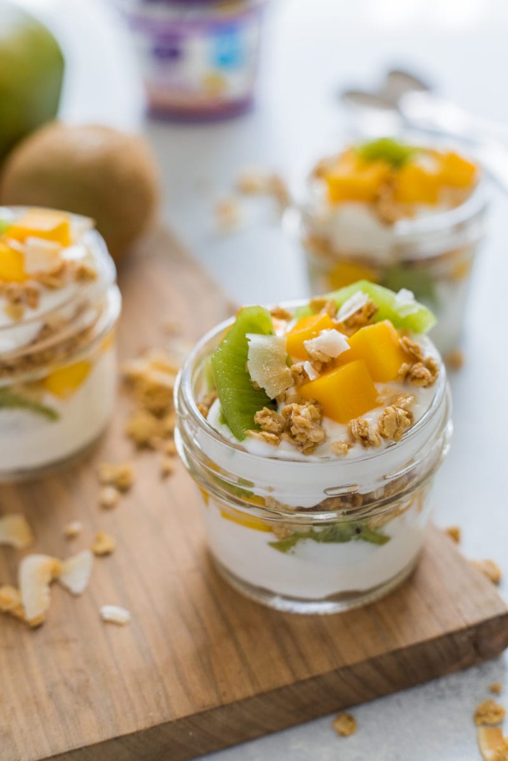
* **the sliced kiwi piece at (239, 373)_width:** 1.7 cm.
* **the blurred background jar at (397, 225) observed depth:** 46.9 cm.
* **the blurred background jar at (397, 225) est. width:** 6.3 cm.
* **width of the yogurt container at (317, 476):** 7.1 cm.
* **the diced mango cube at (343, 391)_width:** 2.0 cm.
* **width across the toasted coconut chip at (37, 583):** 0.9 cm.
